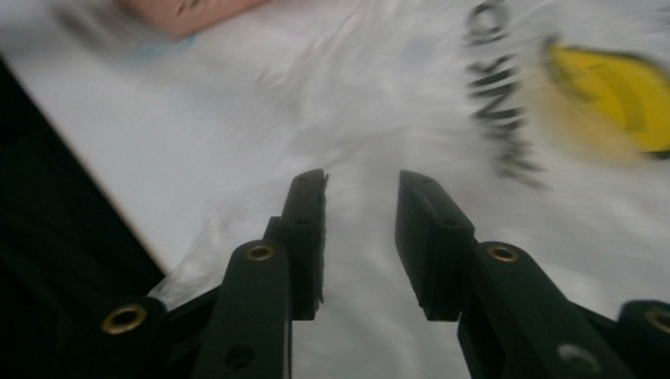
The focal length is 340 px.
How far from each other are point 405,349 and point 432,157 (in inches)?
4.11

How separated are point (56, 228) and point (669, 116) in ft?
1.096

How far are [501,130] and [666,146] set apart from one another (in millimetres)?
83

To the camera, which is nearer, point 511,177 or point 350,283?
point 350,283

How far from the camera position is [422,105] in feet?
0.724

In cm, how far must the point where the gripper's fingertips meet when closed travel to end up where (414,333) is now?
6.0

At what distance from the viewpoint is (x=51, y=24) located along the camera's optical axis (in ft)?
1.072

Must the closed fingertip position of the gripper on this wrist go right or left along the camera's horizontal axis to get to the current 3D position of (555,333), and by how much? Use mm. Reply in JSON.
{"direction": "right", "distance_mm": 24}

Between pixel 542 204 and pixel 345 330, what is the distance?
0.115 metres

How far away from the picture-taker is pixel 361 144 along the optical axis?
0.664ft

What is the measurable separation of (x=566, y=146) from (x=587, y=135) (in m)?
0.017

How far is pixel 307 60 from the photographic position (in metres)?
0.264

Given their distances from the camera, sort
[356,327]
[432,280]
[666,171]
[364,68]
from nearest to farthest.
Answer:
1. [432,280]
2. [356,327]
3. [666,171]
4. [364,68]

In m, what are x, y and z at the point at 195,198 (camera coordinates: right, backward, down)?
(-0.075, -0.184, 0.005)

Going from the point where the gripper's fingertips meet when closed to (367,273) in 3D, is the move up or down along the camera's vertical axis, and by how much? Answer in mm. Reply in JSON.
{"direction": "down", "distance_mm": 31}

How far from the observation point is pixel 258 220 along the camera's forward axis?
0.566 feet

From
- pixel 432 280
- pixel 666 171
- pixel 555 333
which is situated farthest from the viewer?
pixel 666 171

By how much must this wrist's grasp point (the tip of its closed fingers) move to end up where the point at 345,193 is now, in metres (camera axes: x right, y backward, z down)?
(-0.003, -0.068, -0.004)

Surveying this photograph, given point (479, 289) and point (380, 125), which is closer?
point (479, 289)

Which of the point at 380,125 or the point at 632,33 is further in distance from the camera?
the point at 632,33

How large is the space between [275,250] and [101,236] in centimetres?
15.2

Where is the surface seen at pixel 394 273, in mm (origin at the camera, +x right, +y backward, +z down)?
(26, -151, 37)

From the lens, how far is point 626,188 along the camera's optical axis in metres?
0.172

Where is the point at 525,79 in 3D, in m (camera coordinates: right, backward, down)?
(0.129, -0.231, -0.074)

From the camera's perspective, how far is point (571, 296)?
0.141m

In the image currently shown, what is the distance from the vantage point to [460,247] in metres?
0.075

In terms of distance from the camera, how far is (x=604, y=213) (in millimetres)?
164
